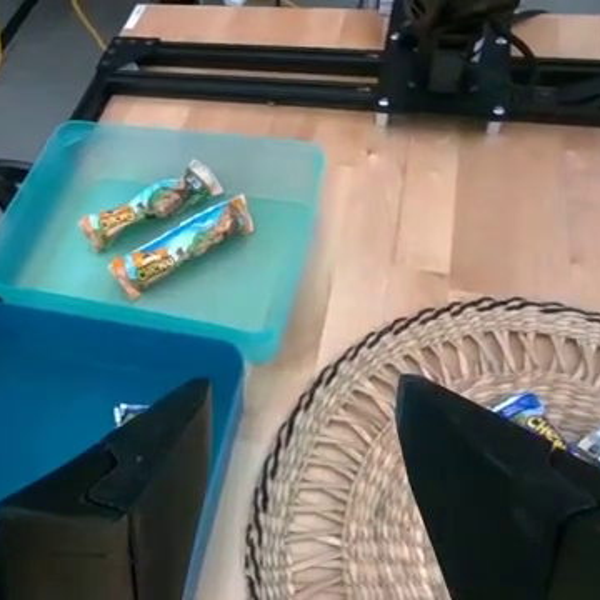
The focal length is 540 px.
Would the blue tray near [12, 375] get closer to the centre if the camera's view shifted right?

no

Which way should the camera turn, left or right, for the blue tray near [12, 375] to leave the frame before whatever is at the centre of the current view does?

right

